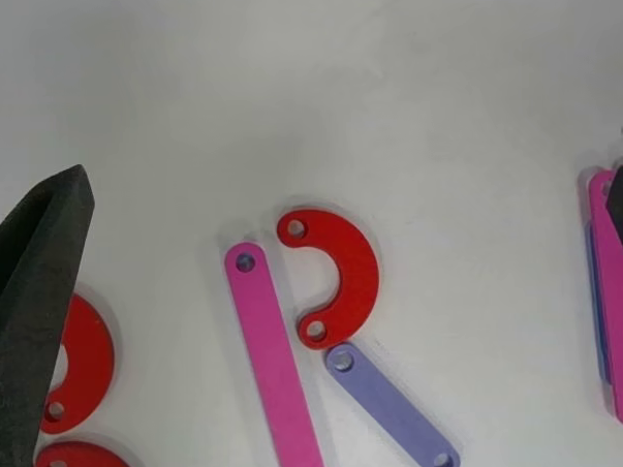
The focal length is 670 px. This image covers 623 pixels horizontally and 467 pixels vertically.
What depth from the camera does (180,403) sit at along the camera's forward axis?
323 millimetres

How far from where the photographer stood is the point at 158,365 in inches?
12.70

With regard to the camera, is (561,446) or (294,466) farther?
(561,446)

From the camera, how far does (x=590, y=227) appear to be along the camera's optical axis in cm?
34.8

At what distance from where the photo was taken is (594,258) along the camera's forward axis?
1.129 ft

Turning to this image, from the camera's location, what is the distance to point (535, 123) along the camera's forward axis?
13.68 inches

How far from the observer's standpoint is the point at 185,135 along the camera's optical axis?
32.8 centimetres

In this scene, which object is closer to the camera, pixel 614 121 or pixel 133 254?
pixel 133 254

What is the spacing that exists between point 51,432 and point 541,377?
9.55 inches

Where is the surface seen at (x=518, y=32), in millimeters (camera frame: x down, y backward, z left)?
(-106, -348, -109)

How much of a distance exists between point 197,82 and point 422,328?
16.7 centimetres

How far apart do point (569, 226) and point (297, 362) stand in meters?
0.157

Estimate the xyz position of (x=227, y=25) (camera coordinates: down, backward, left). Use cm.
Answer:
(-10.5, -33.3, 4.2)

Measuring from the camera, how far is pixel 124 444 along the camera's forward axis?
0.320 meters

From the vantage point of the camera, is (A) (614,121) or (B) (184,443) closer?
(B) (184,443)

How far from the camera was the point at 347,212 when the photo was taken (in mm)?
335

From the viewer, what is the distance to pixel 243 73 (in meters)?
0.332

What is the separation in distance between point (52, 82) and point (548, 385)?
29.2 cm

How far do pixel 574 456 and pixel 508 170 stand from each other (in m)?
0.150

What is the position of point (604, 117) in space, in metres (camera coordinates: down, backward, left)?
(-0.062, -0.352, -0.155)

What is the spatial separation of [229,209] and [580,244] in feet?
0.597
